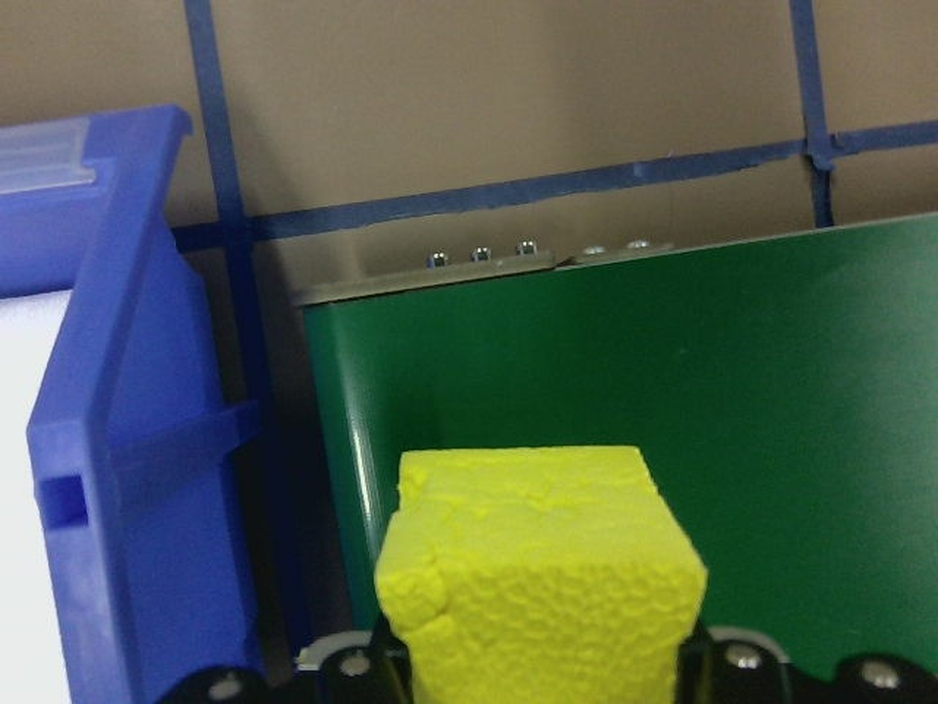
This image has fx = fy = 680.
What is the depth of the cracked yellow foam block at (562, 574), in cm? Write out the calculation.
True size ≈ 5.8 cm
Opposite edges: (375, 574), (705, 574)
Apparent size = 705 - 375 = 330 px
Distance = focal length × true size / apparent size = 680 × 5.8 / 330 = 12.0 cm
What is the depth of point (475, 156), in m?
0.270
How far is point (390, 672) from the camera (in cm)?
11.1
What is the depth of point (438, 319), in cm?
20.3
